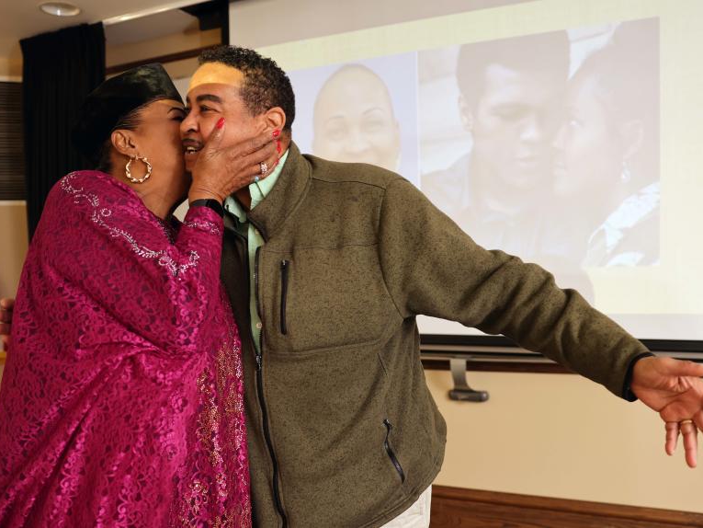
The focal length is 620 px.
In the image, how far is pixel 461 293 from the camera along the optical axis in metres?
1.20

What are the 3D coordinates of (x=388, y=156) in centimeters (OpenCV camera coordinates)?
(17, -49, 282)

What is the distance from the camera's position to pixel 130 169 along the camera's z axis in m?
1.33

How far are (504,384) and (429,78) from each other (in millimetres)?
1389

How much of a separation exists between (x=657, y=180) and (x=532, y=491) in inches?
54.4

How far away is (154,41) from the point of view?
3.77 meters

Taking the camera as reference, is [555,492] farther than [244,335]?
Yes

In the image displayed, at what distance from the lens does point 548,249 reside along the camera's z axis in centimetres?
251

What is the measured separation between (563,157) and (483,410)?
3.75 feet

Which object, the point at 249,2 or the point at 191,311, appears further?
the point at 249,2

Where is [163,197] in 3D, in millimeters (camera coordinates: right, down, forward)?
(-406, -144, 1348)

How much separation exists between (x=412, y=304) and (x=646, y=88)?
65.3 inches

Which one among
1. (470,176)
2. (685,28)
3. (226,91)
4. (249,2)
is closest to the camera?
(226,91)

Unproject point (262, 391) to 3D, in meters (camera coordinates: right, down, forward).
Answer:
(-0.17, 0.24, 1.18)

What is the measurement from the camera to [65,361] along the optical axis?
1114mm

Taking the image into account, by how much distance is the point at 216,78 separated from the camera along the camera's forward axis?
4.14 feet

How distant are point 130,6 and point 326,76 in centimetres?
125

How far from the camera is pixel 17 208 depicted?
4.08 metres

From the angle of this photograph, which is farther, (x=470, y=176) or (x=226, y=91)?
(x=470, y=176)

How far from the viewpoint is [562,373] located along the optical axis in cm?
254

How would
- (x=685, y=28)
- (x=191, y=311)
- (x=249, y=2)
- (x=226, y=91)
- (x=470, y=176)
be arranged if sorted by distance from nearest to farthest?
(x=191, y=311) → (x=226, y=91) → (x=685, y=28) → (x=470, y=176) → (x=249, y=2)

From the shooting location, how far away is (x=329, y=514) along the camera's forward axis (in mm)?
1157

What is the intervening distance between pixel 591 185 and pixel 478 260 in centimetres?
146
